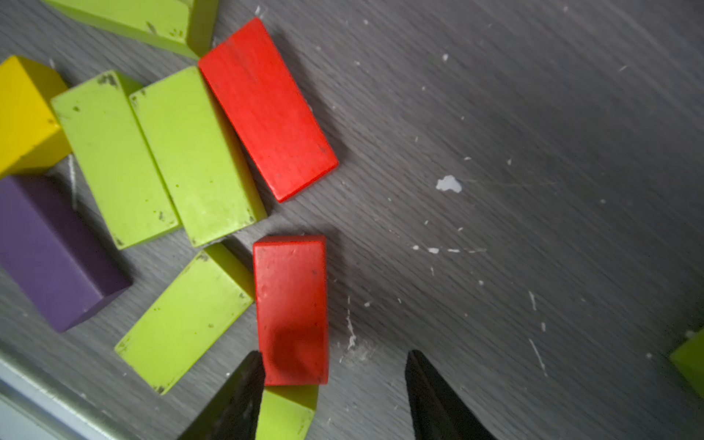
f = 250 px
the purple block near (55,259) gripper-relative location	left by 12.1 centimetres, up by 2.8 centimetres and forward by 2.3 centimetres
the red crossbar block near (245,72) distance (gripper tips)	10.8 centimetres
sideways offset of the lime green block near (189,132) from fingertips	left by 5.8 centimetres
Fingers up or down in cam image for the lime green block near (189,132)	up
the lime green block near (189,132) distance along gripper axis	3.6 centimetres
